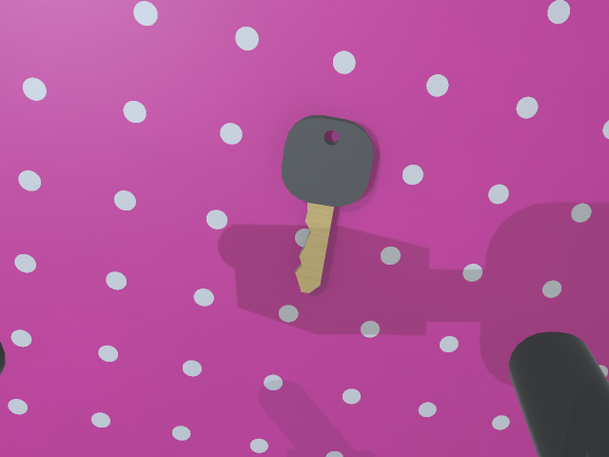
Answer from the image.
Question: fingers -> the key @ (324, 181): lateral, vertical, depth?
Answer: 0.2 inches right, 0.4 inches up, 2.8 inches forward

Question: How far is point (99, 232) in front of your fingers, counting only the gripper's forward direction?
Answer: 2.8 inches

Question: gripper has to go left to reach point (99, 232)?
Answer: Yes

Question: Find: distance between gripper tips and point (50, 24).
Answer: 4.1 inches

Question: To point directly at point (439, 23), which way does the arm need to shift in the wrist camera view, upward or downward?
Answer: Up

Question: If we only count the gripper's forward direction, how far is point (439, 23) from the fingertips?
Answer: 2.9 inches

